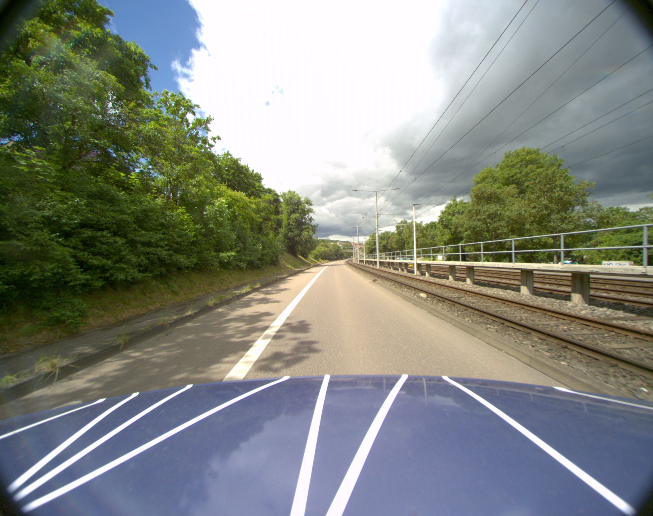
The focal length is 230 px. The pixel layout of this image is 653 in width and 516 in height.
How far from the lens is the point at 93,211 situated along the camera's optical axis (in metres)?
6.16

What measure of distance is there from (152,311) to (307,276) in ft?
47.9

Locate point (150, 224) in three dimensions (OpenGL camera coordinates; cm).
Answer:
(-627, 129, -810)

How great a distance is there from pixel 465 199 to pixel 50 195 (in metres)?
38.9

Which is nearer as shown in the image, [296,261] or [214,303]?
[214,303]

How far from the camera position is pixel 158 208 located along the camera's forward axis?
28.8 ft

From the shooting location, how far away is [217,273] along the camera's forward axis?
12890 mm

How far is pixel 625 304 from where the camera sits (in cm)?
623

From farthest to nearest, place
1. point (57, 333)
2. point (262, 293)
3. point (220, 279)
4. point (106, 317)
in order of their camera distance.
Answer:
point (220, 279), point (262, 293), point (106, 317), point (57, 333)

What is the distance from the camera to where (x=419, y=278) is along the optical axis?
52.2 feet

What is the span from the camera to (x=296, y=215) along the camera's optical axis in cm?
4586

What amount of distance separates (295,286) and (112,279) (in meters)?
8.92

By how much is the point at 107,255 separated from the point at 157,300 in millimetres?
2000

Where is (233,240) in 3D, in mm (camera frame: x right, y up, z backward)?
(-5465, 1185, -13343)

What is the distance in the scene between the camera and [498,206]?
2452 cm

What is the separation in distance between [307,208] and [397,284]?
38.2 m

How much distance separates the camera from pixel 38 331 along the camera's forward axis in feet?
14.1

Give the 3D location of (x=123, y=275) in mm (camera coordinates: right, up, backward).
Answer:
(-5542, -409, -6224)

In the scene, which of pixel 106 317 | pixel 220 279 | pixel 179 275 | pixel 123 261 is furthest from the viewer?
pixel 220 279

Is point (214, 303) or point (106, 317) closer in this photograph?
point (106, 317)

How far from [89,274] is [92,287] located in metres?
0.34

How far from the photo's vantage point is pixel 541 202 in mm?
18061
